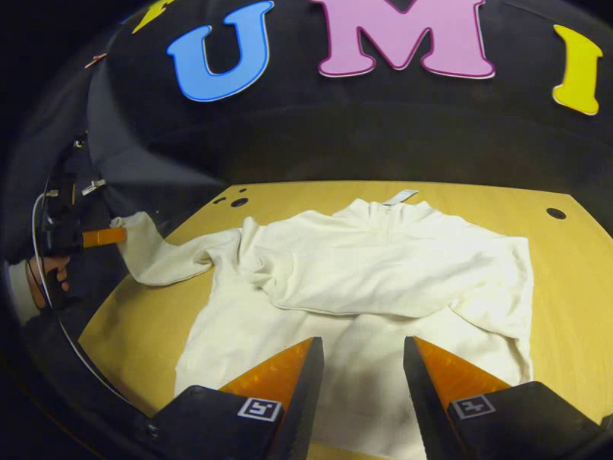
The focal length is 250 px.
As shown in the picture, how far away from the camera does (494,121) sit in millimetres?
390

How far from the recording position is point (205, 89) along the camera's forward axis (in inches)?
18.78

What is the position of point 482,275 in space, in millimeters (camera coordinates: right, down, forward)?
(225, 67, 250)

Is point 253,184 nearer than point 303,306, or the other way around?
point 303,306

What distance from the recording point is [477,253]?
1.037 ft

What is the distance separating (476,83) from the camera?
340 mm

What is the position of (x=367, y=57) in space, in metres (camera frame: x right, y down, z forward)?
(0.101, -0.423, 0.384)

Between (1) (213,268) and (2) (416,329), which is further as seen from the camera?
(1) (213,268)

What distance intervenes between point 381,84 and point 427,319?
0.528m

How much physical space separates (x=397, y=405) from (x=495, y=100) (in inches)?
26.08

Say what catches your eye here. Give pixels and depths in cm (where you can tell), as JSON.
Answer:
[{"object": "cream garment", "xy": [366, 291], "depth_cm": 30.0}, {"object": "light wooden table", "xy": [602, 300]}]

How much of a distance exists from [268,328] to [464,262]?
0.306 m

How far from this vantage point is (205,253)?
0.459m

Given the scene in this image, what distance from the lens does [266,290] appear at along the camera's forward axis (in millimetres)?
360

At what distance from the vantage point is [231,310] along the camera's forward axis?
341 millimetres

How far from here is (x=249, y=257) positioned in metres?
0.442

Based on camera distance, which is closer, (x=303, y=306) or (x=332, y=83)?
(x=303, y=306)

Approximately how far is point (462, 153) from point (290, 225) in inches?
18.32
